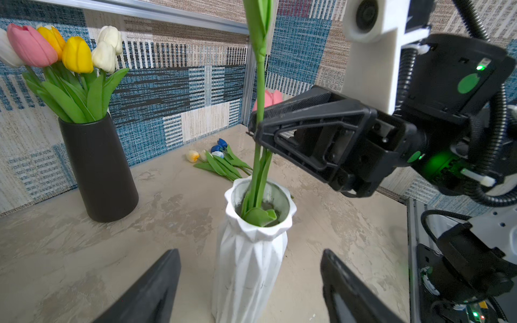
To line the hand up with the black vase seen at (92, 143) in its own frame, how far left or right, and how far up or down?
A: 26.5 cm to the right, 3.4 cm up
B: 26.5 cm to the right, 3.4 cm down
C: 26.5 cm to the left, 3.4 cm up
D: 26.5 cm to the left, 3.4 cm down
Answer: D
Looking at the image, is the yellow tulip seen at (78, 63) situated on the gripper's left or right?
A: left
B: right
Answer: A
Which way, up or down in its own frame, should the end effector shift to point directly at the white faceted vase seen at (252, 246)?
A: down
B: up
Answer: A
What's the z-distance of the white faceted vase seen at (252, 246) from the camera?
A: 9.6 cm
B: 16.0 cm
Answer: B
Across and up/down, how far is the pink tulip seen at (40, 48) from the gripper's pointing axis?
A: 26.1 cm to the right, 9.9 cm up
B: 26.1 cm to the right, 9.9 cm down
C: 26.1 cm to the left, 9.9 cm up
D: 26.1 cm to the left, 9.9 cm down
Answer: C
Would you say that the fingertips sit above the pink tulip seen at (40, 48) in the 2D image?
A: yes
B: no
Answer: B
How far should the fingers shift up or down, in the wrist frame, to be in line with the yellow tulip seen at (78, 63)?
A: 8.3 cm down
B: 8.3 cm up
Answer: B
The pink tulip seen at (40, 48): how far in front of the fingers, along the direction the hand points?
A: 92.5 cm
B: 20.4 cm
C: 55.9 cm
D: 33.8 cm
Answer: B
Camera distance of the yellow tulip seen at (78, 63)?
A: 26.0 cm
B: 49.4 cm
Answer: A
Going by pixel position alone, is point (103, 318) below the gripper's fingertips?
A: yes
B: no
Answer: A
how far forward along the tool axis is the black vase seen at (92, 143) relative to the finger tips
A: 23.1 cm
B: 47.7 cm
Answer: A
